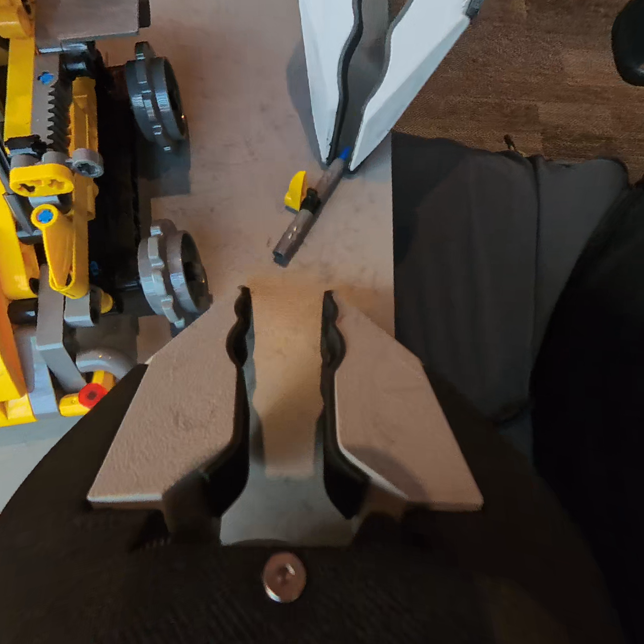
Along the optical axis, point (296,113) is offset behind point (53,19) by 0.07 m.
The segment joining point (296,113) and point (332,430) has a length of 0.16 m.
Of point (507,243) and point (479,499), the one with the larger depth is point (507,243).
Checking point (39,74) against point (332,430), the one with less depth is point (332,430).
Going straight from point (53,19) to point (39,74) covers 0.02 m.
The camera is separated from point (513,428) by 0.25 m.
